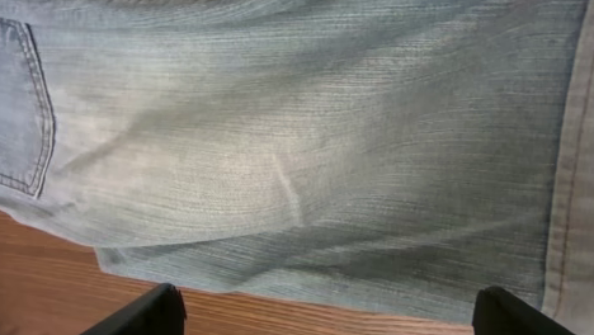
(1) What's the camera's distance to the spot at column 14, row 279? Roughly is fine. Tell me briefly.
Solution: Depth: 405 millimeters.
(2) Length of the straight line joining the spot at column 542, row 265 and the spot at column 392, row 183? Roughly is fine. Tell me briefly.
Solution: Looks like 80 millimeters.
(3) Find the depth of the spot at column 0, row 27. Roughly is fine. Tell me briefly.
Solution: About 275 millimeters from the camera.
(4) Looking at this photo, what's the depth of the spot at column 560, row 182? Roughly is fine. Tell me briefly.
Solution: About 172 millimeters.
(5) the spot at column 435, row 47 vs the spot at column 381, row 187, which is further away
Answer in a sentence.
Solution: The spot at column 381, row 187 is the farther one.
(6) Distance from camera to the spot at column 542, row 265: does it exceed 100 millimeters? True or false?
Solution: True.
